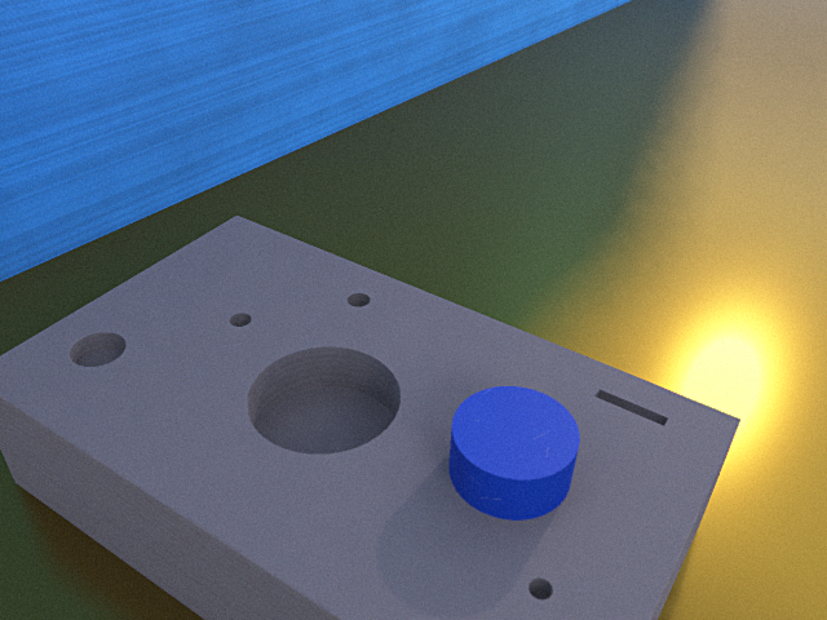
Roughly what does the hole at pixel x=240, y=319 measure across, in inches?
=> 0.3
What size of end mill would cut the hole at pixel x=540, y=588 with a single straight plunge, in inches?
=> 0.2
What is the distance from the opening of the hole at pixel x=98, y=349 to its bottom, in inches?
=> 0.3
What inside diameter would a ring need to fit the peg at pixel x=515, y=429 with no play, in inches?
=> 1.4
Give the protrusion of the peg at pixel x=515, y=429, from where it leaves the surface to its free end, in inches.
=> 0.6
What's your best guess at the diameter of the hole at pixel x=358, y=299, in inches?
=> 0.3
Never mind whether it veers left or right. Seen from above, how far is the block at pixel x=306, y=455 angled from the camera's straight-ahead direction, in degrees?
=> 57
